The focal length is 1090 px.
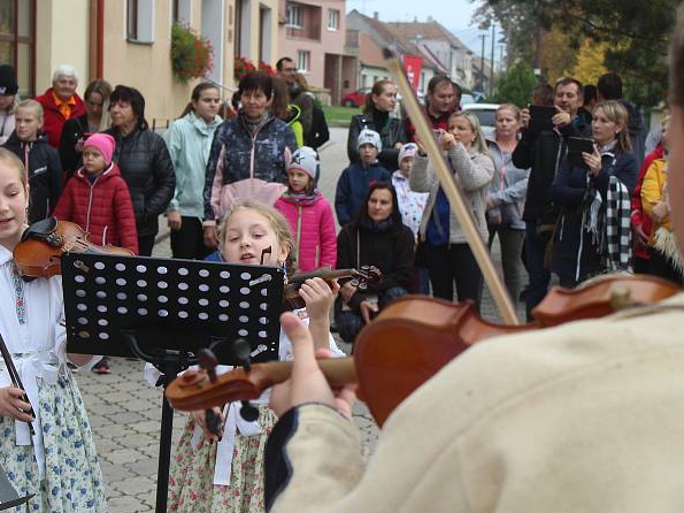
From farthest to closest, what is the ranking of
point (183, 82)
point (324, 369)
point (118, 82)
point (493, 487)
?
1. point (183, 82)
2. point (118, 82)
3. point (324, 369)
4. point (493, 487)

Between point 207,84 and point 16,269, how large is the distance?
16.2 feet

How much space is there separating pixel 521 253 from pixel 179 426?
423 cm

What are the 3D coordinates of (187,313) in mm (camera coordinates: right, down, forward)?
(-469, 173, 3320)

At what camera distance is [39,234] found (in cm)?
371

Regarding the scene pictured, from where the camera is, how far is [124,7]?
14.8 m

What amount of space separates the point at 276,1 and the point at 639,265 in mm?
20128

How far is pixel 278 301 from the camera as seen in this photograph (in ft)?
10.8

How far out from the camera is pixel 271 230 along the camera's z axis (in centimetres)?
407

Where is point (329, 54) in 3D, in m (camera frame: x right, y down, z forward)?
(-0.83, -13.26, 71.60)

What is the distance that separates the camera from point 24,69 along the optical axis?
486 inches

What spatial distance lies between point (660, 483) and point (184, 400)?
997mm

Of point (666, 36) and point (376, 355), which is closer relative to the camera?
point (376, 355)

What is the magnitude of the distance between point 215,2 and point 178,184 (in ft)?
43.6

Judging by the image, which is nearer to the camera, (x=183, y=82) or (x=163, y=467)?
(x=163, y=467)

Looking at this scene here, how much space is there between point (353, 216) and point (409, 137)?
1201 millimetres

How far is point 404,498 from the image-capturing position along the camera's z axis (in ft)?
3.69

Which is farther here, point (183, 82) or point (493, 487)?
point (183, 82)

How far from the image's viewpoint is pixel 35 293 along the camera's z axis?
374cm

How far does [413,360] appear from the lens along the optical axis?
1.34 m

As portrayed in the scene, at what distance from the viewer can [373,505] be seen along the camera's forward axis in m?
1.15

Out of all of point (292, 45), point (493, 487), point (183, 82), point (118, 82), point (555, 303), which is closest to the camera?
point (493, 487)

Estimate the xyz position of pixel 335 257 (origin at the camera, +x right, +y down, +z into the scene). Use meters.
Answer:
(-0.04, 0.00, 6.96)
